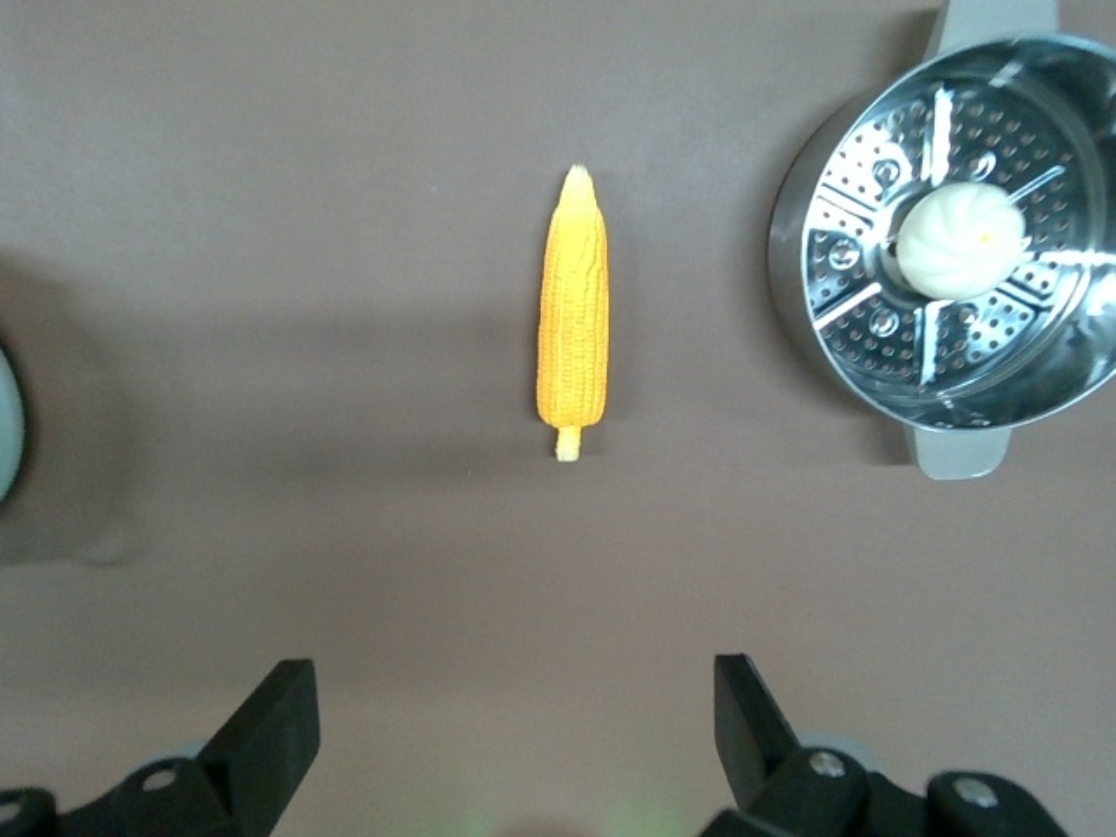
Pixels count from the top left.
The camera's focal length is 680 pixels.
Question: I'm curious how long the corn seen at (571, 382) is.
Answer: ~20.9 centimetres

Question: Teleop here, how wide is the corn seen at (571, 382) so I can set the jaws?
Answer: ~4.6 centimetres

